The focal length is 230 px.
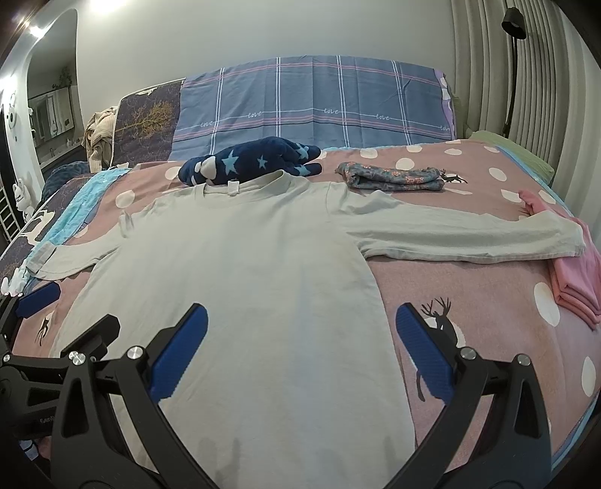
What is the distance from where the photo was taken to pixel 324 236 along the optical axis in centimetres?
31.9

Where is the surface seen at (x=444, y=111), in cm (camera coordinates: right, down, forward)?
(77.1, -68.5, 92.9)

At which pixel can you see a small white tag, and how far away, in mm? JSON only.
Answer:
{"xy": [233, 187], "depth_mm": 459}

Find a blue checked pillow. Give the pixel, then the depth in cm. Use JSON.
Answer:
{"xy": [319, 102], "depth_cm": 94.0}

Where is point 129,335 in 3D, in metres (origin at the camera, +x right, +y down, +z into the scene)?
(-0.195, 0.110, 0.191)

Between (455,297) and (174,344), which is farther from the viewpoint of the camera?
(455,297)

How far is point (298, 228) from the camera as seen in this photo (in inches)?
13.39

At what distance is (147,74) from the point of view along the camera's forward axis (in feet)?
3.017

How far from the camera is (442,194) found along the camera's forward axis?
389 millimetres

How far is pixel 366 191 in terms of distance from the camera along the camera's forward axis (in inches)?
16.49

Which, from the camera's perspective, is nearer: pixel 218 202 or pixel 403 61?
pixel 218 202

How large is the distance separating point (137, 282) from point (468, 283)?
438 millimetres

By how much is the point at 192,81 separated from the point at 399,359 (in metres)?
1.419

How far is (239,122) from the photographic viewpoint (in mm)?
957

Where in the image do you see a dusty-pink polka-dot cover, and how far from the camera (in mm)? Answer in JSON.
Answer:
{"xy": [470, 286], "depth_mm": 223}

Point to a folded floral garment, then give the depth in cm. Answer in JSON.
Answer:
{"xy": [394, 177], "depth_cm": 41.2}

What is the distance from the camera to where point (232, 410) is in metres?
0.142

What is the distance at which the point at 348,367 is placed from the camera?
0.568 feet

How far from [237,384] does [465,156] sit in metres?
0.859

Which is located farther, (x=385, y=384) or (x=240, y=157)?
(x=240, y=157)

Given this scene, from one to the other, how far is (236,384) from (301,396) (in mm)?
56
